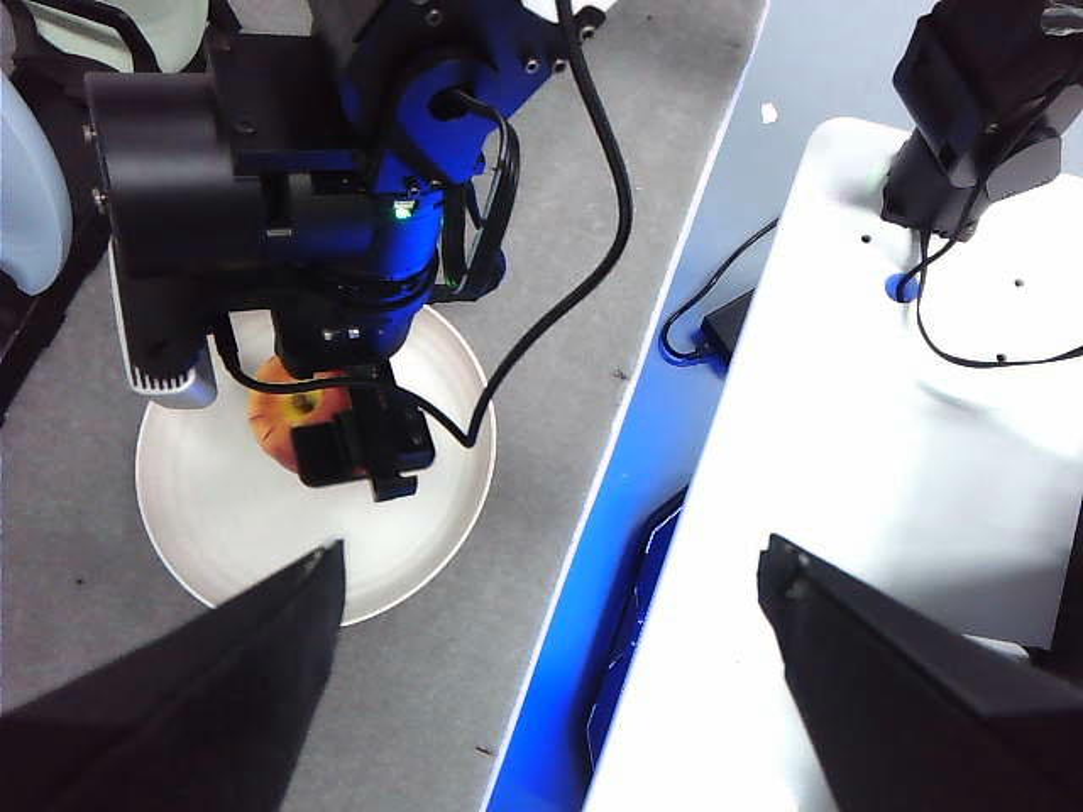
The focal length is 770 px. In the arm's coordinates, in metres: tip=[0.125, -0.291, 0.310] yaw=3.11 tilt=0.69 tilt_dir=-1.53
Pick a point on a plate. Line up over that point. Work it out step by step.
Plate: at (220, 525)
Spot straight below the gripper: (590, 635)
Gap right in the picture ≈ -0.205 m
Gap up in the picture ≈ 0.061 m
Picture right, in the arm's axes = (cos(yaw), sin(yaw)) = (cos(3.11), sin(3.11)) = (-1.000, 0.032)
Picture up, in the arm's axes = (-sin(yaw), cos(yaw)) = (-0.032, -1.000)
Move = gap right × picture right + gap up × picture up = -0.205 × (-1.000, 0.032) + 0.061 × (-0.032, -1.000) = (0.203, -0.068) m
New position = tip + move = (0.125, -0.291) + (0.203, -0.068) = (0.328, -0.359) m
Length of the move = √(0.203² + (-0.068)²) = 0.214 m
Lined up to begin with (within 0.02 m)? 0.214 ≥ 0.02, so no
